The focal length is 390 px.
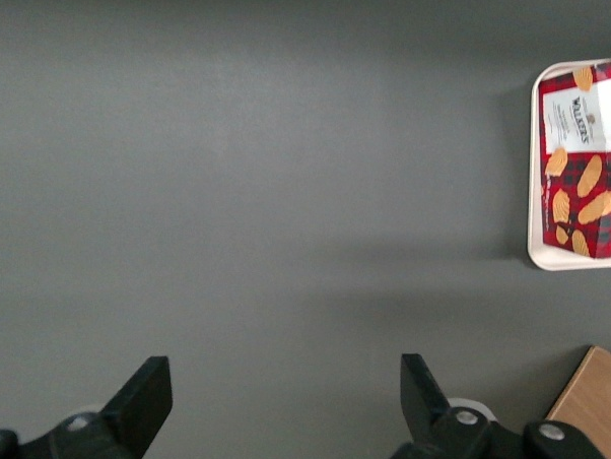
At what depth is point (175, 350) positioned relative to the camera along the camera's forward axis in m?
0.579

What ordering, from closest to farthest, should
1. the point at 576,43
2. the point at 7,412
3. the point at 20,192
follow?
1. the point at 576,43
2. the point at 20,192
3. the point at 7,412

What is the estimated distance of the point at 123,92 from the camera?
518 mm

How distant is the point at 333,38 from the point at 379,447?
23.16 inches

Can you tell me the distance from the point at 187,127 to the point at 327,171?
0.636 feet

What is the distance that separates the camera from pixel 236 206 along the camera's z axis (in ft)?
1.766

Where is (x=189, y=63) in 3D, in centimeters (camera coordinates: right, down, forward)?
(-14.9, -21.3, 50.8)

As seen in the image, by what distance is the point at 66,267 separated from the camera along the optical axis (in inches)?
22.15

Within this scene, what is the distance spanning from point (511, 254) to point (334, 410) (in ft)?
1.120

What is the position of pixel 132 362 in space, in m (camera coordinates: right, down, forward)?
(-0.257, 0.197, 0.585)

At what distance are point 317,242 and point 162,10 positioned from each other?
1.166 ft

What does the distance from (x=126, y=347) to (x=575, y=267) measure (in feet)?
2.131

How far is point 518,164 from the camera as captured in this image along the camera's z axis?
514mm

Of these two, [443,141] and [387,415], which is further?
[387,415]

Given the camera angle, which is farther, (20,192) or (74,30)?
(20,192)

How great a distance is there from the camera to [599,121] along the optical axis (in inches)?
16.15

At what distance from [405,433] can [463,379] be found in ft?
0.397

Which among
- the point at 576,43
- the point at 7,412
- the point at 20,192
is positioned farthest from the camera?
the point at 7,412

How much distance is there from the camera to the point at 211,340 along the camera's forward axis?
22.59 inches

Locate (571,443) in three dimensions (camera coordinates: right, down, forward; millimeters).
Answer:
(62, 49, 89)

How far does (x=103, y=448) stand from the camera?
8.9 cm

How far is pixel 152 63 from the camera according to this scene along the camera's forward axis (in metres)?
0.510

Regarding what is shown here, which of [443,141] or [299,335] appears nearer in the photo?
[443,141]
